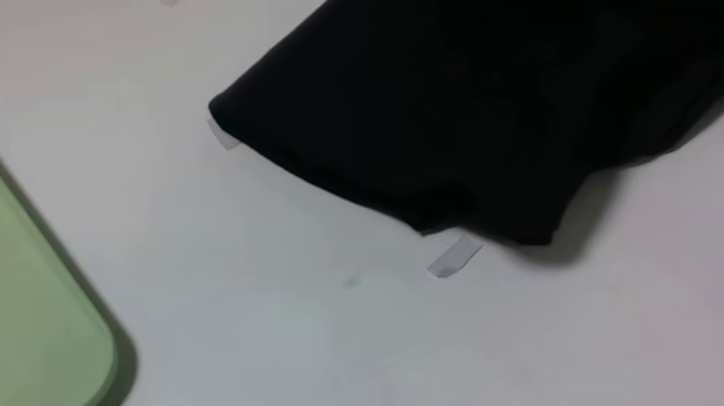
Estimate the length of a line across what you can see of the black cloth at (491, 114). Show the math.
Real span ≈ 25.8 cm
Endpoints: (212, 114), (702, 114)
Apparent span = 702 - 212 = 490 px
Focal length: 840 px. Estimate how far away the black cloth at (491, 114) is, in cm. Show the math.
Depth = focal length × real span / apparent span = 840 × 25.8 / 490 = 44.2 cm
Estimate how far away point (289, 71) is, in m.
0.47
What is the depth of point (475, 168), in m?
0.43
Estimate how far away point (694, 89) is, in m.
0.44
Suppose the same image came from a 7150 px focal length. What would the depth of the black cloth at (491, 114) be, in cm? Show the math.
Depth = focal length × real span / apparent span = 7150 × 25.8 / 490 = 376.5 cm
